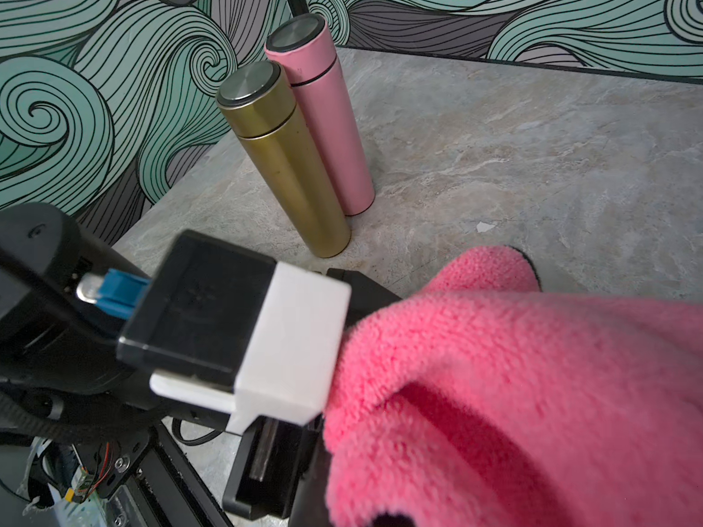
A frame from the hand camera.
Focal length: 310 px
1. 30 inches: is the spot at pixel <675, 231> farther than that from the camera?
No
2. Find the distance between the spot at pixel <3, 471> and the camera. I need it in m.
Approx. 0.370 metres
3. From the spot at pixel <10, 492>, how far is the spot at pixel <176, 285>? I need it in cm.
Approx. 52.8 centimetres
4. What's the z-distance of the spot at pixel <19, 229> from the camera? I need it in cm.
Approx. 11.8 centimetres
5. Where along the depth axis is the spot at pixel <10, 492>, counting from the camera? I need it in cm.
Approx. 35.9 centimetres
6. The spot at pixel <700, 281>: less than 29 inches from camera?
Yes
